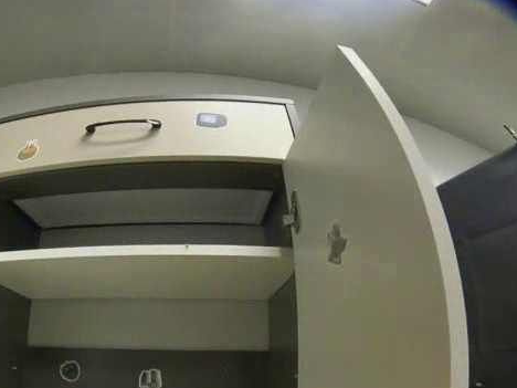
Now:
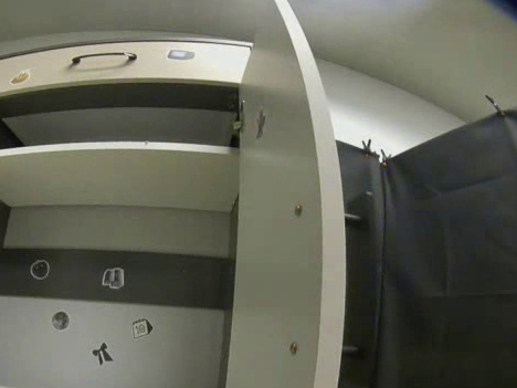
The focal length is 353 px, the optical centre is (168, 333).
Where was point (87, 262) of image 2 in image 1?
[121, 363]
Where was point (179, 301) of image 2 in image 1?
out of view
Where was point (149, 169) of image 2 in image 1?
[189, 270]
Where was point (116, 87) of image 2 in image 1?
[141, 166]
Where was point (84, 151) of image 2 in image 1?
[116, 256]
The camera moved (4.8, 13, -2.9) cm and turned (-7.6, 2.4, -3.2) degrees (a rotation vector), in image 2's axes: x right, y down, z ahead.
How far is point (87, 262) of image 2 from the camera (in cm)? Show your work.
In image 1: (121, 363)
Lens distortion: too large to triangulate
Depth by eye ≈ 68.7 cm
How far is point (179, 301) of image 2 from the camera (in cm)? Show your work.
In image 1: out of view, so can't triangulate
Depth by eye ≈ 68.4 cm
